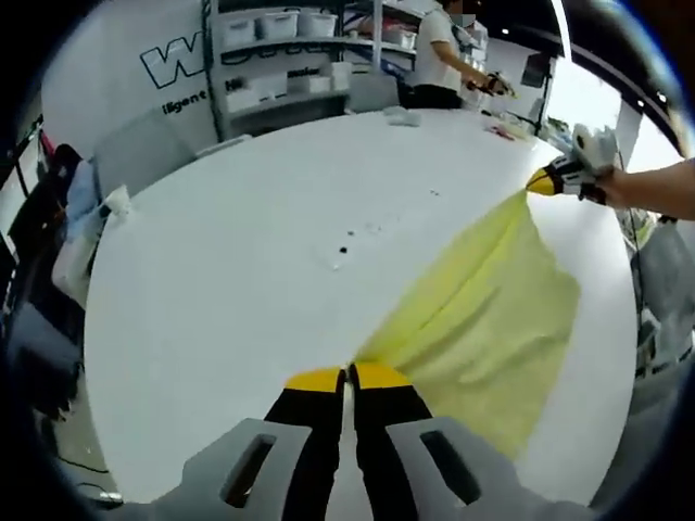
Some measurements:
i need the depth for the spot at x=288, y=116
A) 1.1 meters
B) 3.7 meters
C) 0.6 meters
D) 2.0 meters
D
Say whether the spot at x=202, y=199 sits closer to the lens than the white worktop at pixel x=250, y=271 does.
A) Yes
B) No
B
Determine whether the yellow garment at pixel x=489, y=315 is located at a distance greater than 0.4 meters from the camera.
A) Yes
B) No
B
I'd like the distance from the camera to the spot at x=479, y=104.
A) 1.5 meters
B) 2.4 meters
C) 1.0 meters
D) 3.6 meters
A
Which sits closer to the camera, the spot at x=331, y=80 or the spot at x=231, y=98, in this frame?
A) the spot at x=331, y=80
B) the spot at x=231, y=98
B
